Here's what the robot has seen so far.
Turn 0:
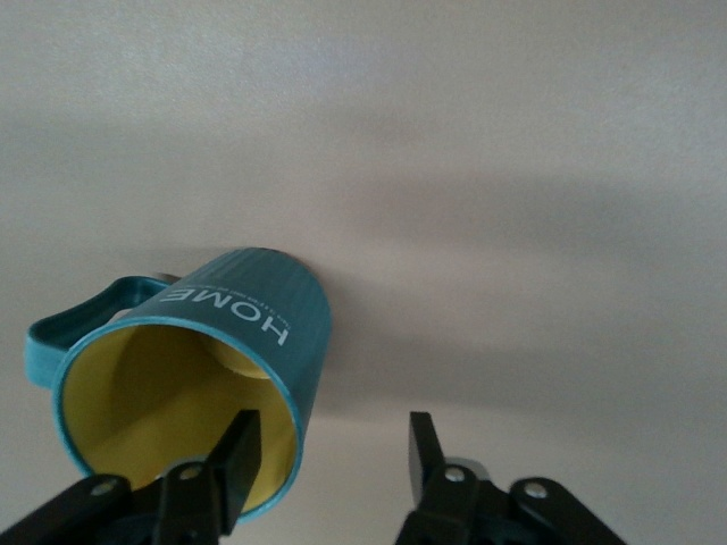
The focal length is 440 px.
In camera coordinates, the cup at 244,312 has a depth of 5.7 inches.
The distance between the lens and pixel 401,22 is 7.2 inches.
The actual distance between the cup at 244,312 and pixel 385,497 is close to 6.8 inches.
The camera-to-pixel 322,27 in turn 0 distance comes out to 7.3 inches.
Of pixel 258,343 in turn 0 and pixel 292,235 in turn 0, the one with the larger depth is pixel 292,235 in turn 0.
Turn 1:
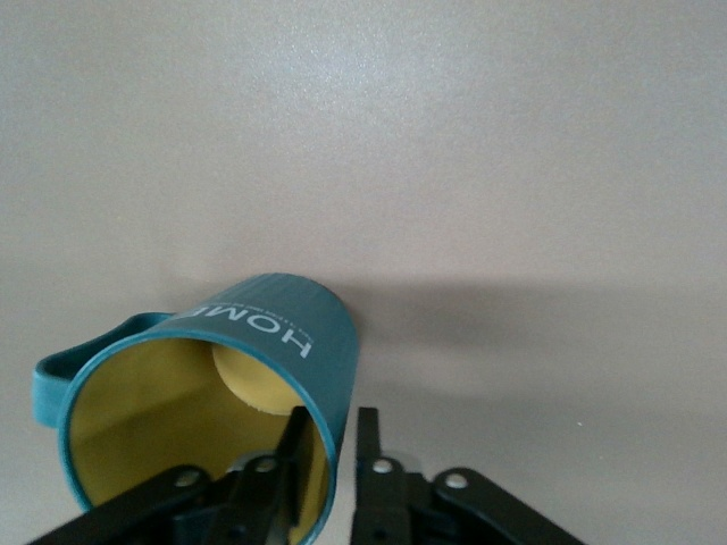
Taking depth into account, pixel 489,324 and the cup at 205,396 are 5.5 inches apart.
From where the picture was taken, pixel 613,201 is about 7.5 inches away.
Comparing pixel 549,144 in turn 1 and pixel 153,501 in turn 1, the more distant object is pixel 549,144 in turn 1.
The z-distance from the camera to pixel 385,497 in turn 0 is 10.2 inches.
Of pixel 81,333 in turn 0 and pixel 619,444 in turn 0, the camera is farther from pixel 619,444 in turn 0.
